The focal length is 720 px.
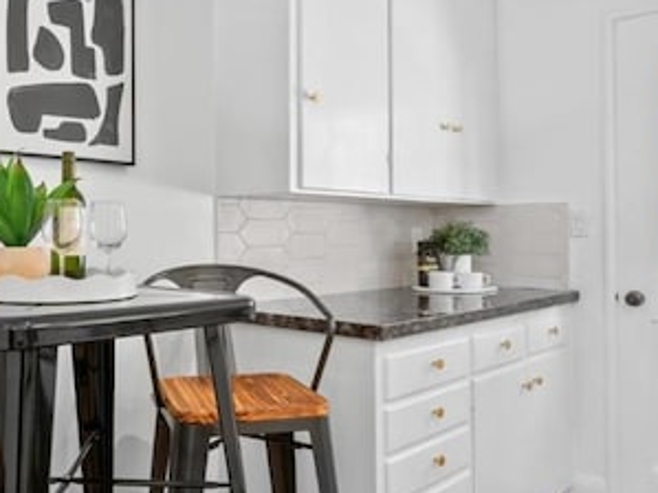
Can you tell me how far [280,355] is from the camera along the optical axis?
2292mm

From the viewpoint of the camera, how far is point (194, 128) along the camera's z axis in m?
2.34

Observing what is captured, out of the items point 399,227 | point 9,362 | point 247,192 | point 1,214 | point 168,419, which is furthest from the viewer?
point 399,227

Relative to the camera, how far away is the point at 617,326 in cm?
323

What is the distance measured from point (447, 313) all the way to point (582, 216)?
117 centimetres

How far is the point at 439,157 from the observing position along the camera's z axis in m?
2.99

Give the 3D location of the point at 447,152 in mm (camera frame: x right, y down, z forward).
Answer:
(460, -382, 3058)

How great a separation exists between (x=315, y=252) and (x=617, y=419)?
143 centimetres

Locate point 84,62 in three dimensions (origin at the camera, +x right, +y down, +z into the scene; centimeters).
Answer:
(-70, -53, 196)

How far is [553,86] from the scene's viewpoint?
3342mm

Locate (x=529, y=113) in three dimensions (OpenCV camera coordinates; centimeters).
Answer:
(85, -59, 340)

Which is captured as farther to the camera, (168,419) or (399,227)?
(399,227)

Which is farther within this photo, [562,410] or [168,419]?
[562,410]

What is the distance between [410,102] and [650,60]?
39.9 inches

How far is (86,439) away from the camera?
1.77 m

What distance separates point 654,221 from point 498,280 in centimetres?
66

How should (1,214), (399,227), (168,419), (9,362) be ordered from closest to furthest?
(9,362), (1,214), (168,419), (399,227)

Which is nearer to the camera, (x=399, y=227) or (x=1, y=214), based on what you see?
(x=1, y=214)

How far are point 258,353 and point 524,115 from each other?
5.83ft

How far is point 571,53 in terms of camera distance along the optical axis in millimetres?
3295

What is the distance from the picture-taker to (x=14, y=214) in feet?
4.41

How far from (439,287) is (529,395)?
537 millimetres

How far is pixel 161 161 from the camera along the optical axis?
2.23 m
